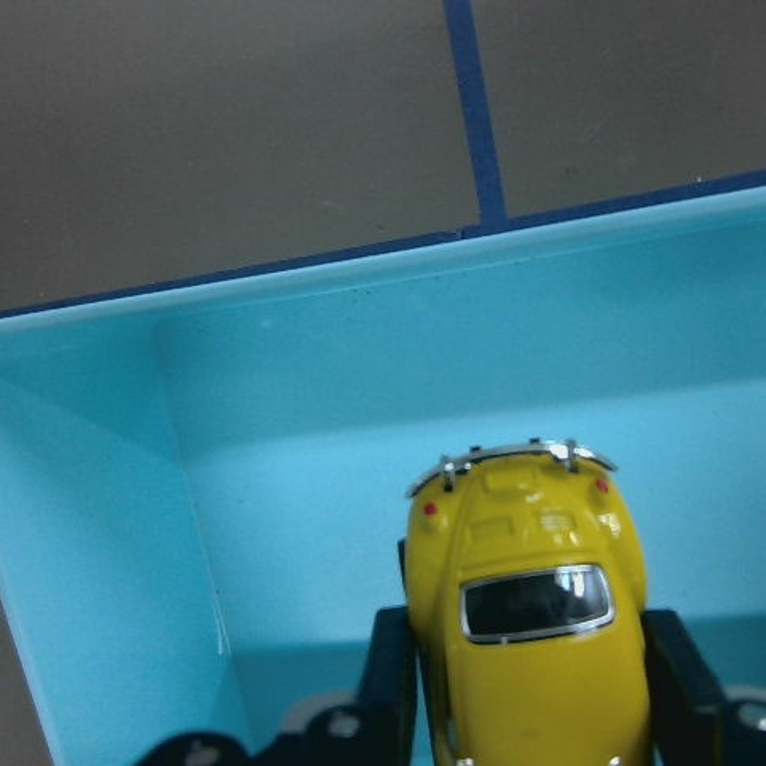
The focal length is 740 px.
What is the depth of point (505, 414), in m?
0.299
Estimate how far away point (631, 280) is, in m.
0.281
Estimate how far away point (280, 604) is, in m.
0.336
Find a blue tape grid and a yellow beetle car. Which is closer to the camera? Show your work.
Blue tape grid: pixel (477, 120), depth ≈ 28.2 cm
Yellow beetle car: pixel (524, 570), depth ≈ 12.9 cm
Compare the depths: 12.9 < 28.2
Closer: yellow beetle car
